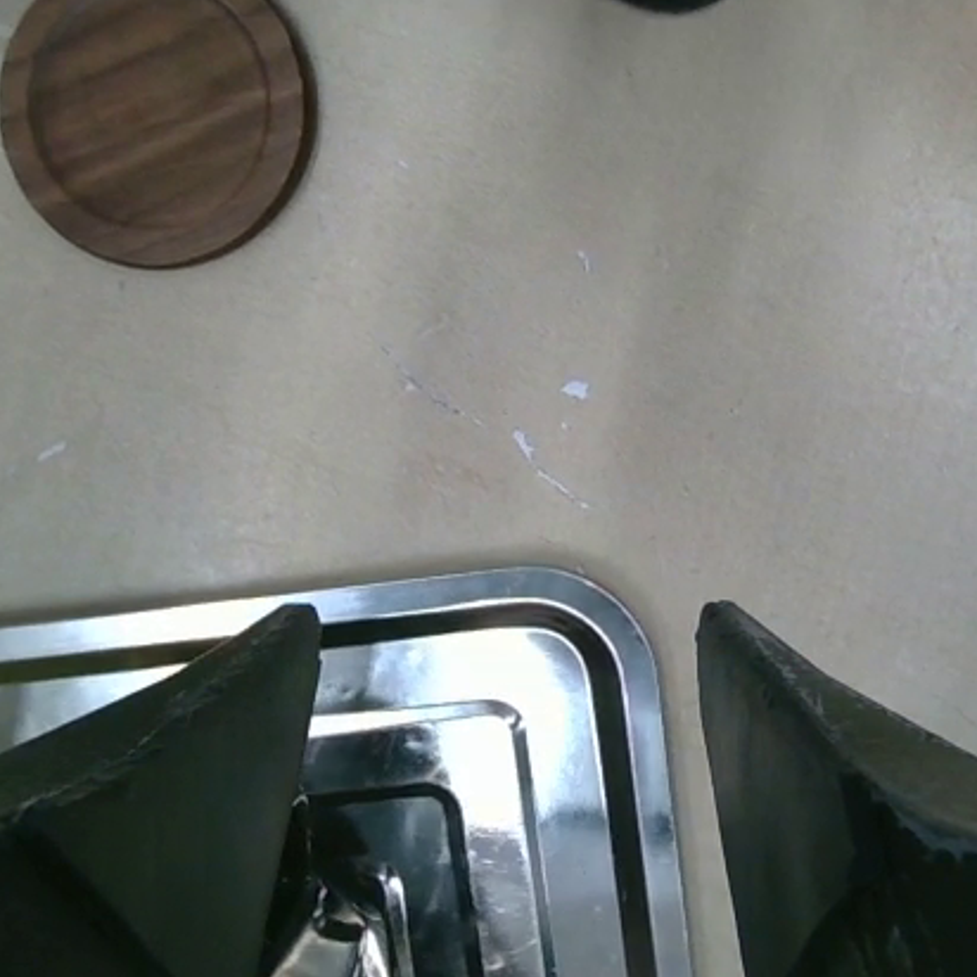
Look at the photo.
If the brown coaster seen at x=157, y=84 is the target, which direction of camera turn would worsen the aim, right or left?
right
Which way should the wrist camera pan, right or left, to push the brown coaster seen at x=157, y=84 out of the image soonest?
right
